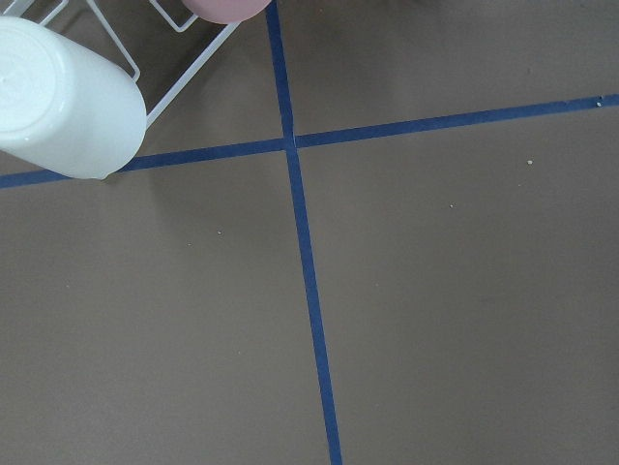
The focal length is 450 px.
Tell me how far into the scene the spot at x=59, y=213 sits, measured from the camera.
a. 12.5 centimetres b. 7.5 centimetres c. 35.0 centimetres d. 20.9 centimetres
c
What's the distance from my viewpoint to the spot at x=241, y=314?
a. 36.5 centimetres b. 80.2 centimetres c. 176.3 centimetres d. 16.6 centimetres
a
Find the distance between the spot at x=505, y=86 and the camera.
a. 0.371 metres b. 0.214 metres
a
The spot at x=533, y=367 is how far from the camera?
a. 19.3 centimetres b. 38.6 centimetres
b
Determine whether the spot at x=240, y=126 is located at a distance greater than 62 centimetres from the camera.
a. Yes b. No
b
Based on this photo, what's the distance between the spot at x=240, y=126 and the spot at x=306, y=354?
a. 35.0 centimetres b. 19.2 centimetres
b
